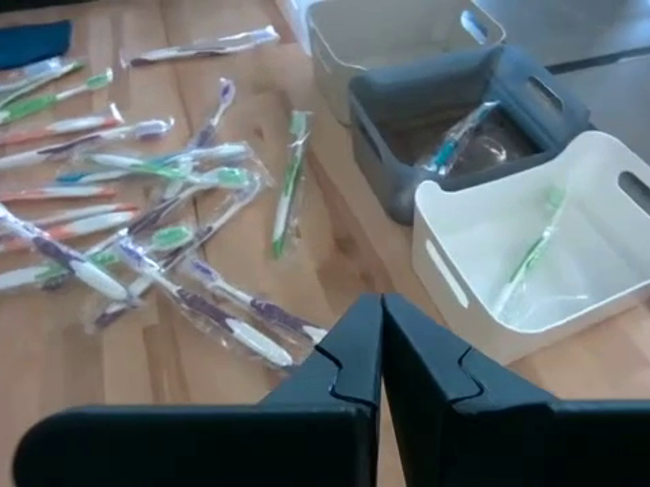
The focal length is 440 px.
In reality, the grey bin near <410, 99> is 0.21 m wide.
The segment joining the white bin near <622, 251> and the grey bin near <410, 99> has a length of 0.25 m.
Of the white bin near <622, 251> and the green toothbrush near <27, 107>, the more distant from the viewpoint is the green toothbrush.
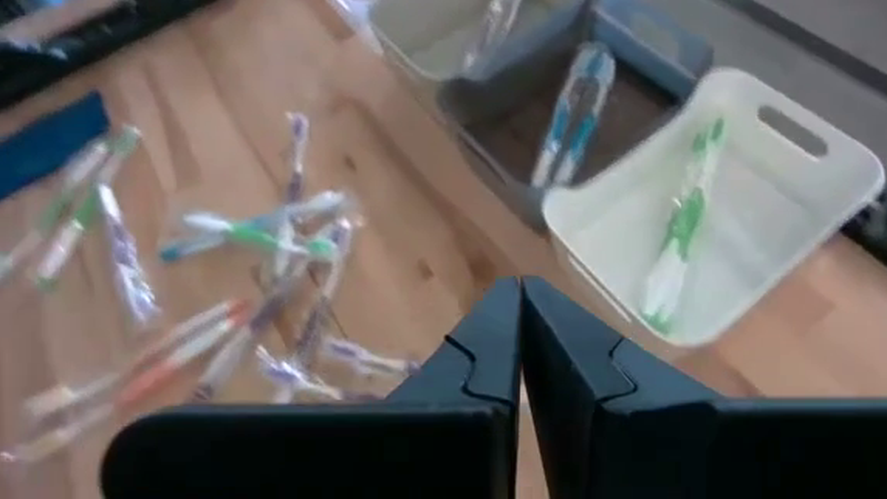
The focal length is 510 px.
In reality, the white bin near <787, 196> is 0.14 m wide.
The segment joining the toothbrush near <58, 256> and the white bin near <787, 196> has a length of 0.66 m.
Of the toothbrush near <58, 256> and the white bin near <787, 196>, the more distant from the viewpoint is the toothbrush.
